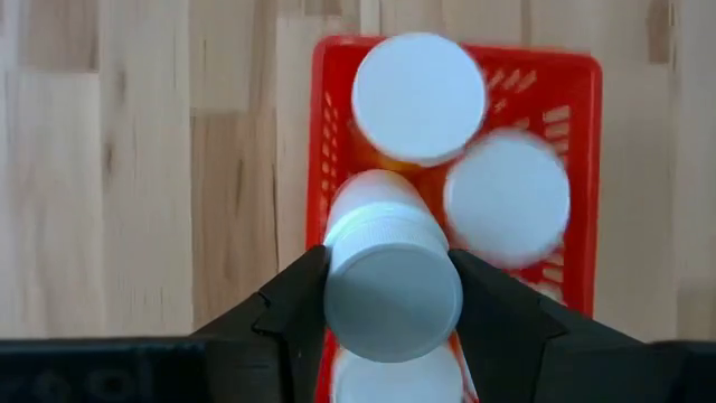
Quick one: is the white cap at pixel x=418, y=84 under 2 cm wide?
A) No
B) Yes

A)

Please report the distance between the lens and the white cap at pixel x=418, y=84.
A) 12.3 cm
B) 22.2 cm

A)

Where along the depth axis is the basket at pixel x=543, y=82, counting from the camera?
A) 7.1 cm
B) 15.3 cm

B)

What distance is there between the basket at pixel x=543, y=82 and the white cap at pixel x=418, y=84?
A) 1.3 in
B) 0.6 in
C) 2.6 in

C)

